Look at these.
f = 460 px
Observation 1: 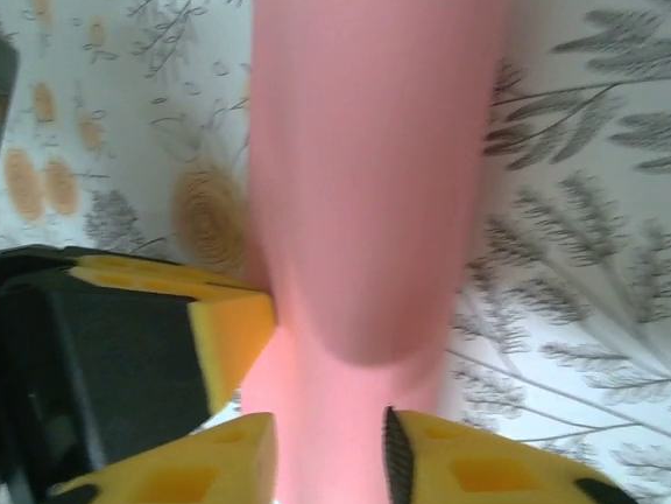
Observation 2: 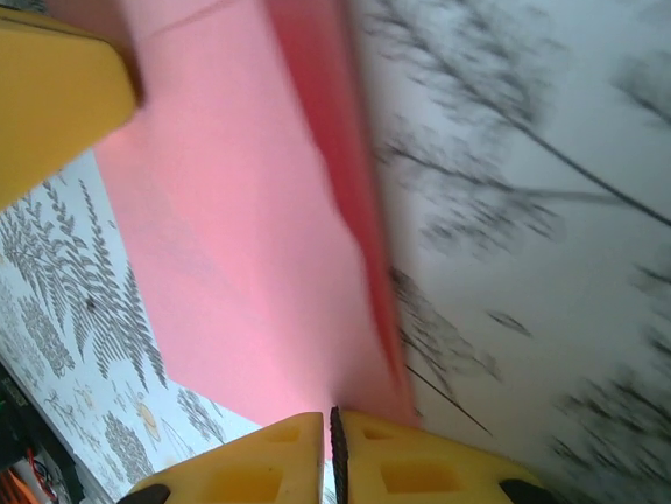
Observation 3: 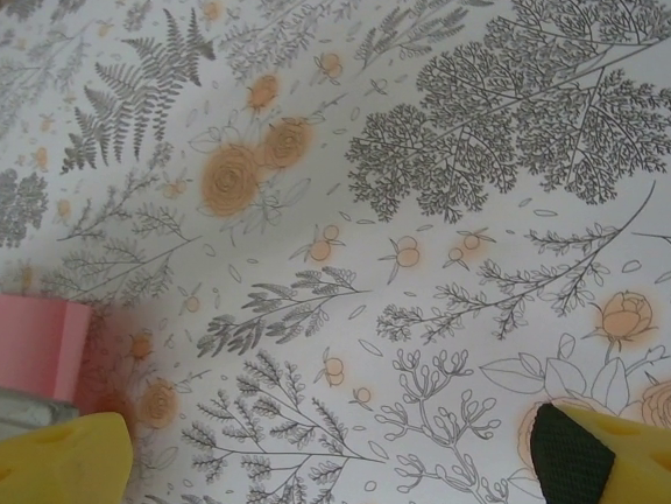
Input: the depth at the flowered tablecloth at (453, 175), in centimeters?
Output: 21.8 centimetres.
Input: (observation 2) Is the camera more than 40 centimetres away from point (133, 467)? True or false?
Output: False.
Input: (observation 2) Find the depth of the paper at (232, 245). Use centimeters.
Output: 9.6 centimetres.
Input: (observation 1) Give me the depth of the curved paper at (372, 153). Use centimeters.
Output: 11.6 centimetres.
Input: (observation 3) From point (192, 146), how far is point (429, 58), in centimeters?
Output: 15.5 centimetres.
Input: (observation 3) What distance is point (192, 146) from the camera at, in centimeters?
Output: 29.2 centimetres.
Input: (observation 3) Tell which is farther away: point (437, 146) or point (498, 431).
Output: Point (437, 146).
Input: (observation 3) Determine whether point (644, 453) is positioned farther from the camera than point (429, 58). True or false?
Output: False.
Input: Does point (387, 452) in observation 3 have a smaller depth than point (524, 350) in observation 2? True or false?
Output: False.
